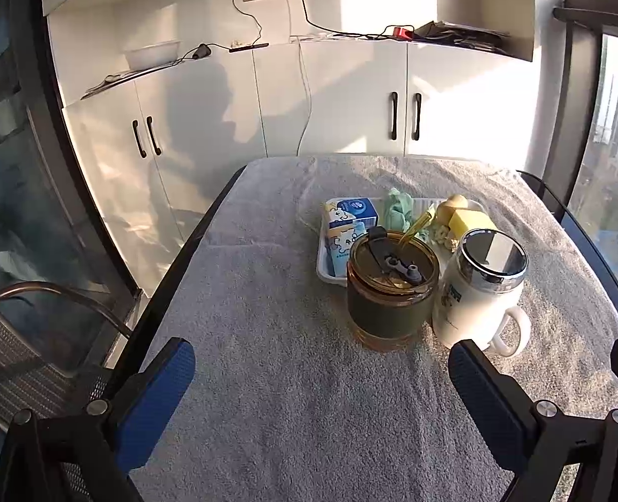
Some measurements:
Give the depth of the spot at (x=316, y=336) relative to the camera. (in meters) 0.348 meters from the camera.
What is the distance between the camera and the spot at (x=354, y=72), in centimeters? It's roughly 66.7 centimeters from the lens.
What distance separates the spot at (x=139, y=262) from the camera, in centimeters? Depth: 122.4 centimeters.
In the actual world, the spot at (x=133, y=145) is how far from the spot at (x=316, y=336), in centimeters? Best guess: 89.3 centimeters.
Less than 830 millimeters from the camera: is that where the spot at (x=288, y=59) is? yes
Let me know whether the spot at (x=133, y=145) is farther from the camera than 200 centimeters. no
